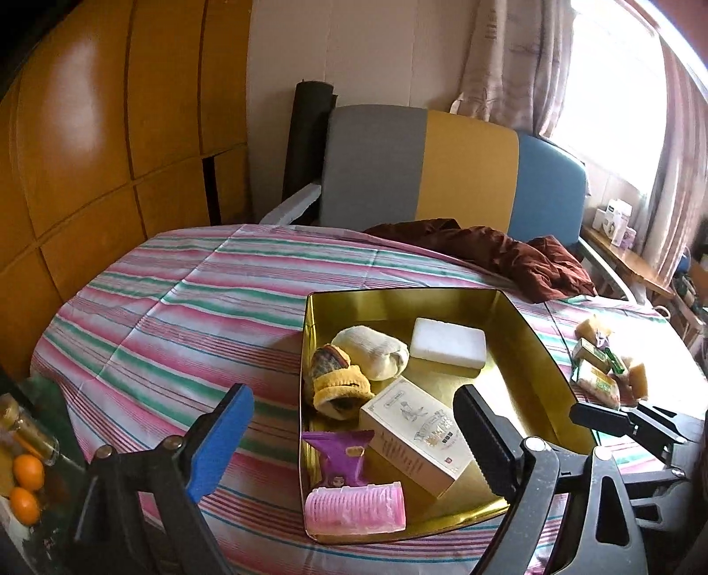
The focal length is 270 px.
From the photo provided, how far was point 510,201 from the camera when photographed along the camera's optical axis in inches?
34.09

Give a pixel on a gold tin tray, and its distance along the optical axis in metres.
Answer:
(519, 321), 0.314 metres

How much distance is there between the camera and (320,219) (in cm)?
106.8

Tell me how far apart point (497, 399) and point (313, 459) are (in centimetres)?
21.5

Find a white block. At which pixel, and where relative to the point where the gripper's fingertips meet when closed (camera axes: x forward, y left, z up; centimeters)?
(447, 343), offset (18.9, -11.7, -0.7)

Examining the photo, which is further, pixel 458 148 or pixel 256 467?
pixel 458 148

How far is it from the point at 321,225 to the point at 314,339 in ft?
2.738

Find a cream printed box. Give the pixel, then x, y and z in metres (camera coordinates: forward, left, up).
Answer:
(416, 433), at (0.189, -0.049, -0.095)

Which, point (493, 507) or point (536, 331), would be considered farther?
point (536, 331)

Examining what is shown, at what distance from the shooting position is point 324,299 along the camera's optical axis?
342mm

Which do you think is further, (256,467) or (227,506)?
(256,467)

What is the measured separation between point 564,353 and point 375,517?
1.266 feet

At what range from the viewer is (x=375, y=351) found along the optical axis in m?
0.274

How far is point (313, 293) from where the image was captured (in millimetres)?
336

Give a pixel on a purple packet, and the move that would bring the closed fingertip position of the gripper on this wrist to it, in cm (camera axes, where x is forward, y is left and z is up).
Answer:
(345, 454), offset (5.6, 0.5, -7.6)

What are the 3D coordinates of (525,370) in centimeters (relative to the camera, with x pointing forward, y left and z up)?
(29.7, -22.7, -8.0)

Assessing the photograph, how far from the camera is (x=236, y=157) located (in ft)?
3.603

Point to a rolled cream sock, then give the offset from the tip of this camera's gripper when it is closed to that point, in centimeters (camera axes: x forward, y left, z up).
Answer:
(376, 350), offset (14.4, -2.5, -0.7)

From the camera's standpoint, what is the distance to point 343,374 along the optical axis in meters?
0.245

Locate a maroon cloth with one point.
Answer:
[499, 252]

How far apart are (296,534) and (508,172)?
116.6cm

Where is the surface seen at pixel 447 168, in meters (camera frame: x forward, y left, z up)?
(0.872, -0.353, 0.526)

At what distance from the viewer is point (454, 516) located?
0.576ft
